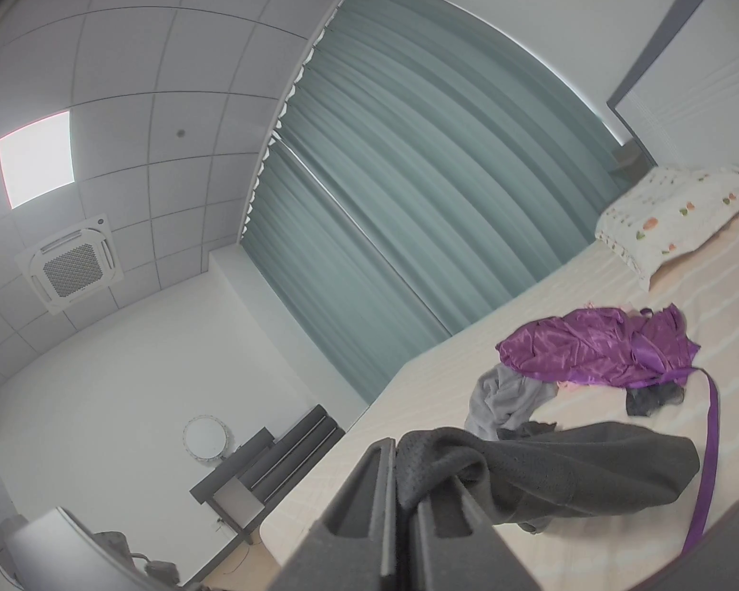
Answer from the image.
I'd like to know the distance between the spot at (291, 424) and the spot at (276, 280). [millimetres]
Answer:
1779 millimetres.
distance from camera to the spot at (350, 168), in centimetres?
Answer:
186.7 centimetres.
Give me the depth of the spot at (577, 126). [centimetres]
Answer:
92.8 centimetres.
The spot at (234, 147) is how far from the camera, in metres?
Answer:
2.061 metres.
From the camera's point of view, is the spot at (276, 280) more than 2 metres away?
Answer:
Yes.
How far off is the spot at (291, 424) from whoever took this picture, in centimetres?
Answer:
266.7 centimetres.
